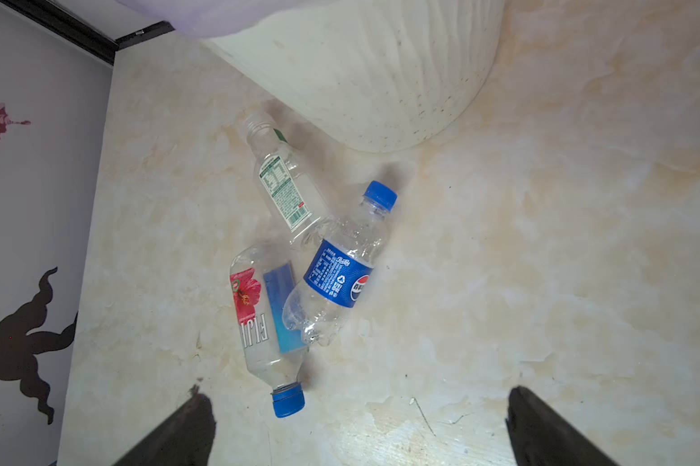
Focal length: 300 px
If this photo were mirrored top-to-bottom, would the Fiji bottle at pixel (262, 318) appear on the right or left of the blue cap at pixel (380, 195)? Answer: Left.
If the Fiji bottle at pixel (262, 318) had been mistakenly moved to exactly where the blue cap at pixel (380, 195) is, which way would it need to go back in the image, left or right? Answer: Left.
